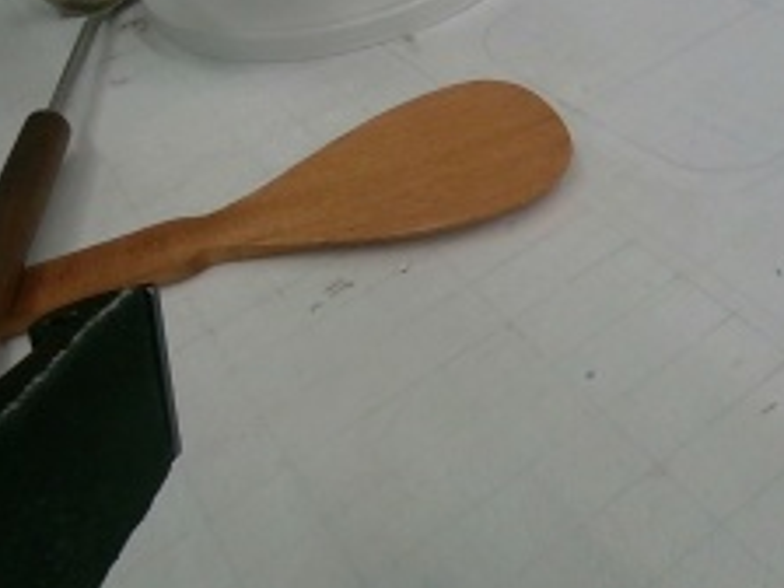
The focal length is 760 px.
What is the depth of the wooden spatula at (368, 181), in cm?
25.4
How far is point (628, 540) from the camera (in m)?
0.170
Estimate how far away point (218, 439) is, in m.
0.205
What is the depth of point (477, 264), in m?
0.235
